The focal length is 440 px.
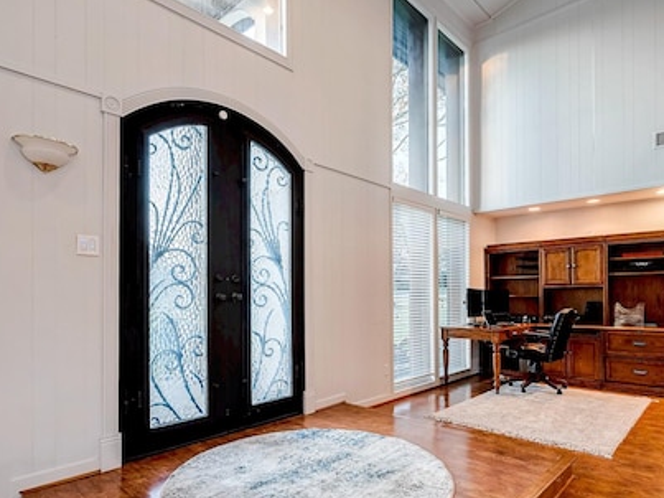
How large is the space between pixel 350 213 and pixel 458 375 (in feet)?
9.99

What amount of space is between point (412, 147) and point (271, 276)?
294cm

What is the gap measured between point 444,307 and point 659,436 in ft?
8.99

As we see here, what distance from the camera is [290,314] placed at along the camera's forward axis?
384 centimetres

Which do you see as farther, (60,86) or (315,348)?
(315,348)

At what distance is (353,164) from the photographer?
182 inches

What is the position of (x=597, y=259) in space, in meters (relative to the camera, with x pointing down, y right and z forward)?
(0.16, 3.50, 5.85)

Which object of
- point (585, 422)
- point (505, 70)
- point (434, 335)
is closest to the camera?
point (585, 422)

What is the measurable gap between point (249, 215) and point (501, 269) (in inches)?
188

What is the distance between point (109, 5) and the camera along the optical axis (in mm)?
2925

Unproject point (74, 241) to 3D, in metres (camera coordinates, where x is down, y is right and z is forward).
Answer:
(-0.04, -1.52, 2.63)

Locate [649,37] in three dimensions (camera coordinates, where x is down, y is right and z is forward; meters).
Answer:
(-2.53, 3.84, 5.54)

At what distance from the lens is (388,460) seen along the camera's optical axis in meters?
2.67

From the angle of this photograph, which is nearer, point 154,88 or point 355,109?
point 154,88

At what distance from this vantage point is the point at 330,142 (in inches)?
173

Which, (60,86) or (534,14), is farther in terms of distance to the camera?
(534,14)

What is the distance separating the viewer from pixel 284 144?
12.7 feet

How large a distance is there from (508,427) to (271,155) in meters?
3.12

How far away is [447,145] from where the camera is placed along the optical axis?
255 inches

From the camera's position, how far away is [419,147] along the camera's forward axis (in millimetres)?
5820

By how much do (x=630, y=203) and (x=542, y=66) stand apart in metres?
2.22

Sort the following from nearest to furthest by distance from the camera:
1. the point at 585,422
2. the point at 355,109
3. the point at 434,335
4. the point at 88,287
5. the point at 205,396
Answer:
the point at 88,287 < the point at 205,396 < the point at 585,422 < the point at 355,109 < the point at 434,335

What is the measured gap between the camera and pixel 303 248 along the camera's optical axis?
397 cm
